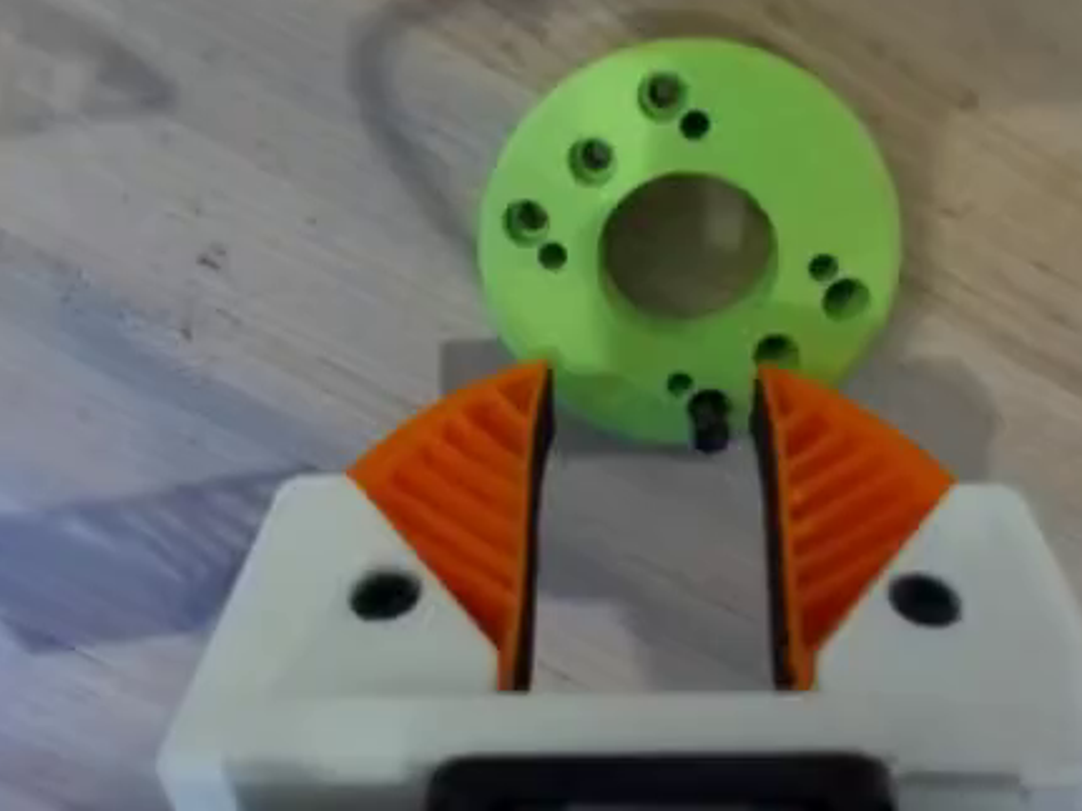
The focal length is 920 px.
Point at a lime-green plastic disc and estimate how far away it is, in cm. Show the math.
Position in the image: (686, 106)
Edge pixels: (498, 330), (873, 142)
Size in pixels = √((873 − 498)² + (330 − 142)²) = 419 px
Physical size ≈ 8.9 cm
Distance = focal length × physical size ÷ size in pixels = 920 × 8.9 ÷ 419 = 19.5 cm
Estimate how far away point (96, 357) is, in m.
0.228
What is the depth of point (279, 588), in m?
0.141
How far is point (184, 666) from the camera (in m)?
0.262
